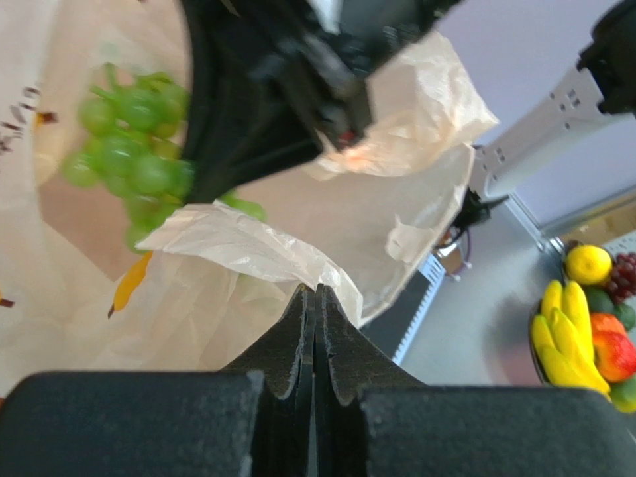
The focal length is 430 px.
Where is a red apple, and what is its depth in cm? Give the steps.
Location: (616, 353)
Endpoints: (614, 331), (620, 381)
Apparent size = sqrt((620 - 614)**2 + (381 - 331)**2) = 50 px
True size ~ 7.8 cm
Depth = focal length * true size / apparent size = 430 * 7.8 / 50 = 67.1 cm
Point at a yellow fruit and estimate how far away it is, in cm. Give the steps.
Location: (586, 262)
Endpoints: (588, 245), (588, 284)
Apparent size = 284 - 245 = 39 px
True size ~ 7.7 cm
Depth = focal length * true size / apparent size = 430 * 7.7 / 39 = 84.9 cm
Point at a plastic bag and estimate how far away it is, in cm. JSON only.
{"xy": [44, 300], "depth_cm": 22.9}
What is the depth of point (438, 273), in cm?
66.6
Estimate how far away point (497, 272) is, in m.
0.76
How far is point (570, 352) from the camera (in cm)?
66.3
